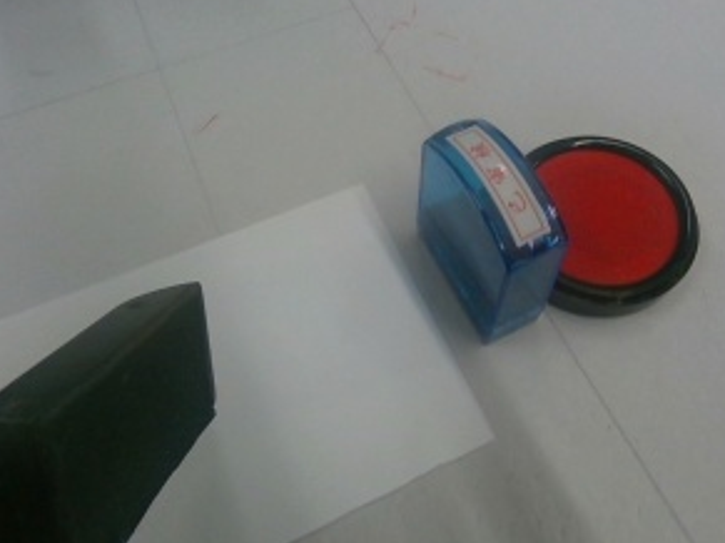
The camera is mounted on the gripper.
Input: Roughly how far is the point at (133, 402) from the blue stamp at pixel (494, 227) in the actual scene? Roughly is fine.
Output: 4 inches.
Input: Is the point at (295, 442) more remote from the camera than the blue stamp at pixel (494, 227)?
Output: Yep.
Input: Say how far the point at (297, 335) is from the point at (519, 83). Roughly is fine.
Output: 6 inches.
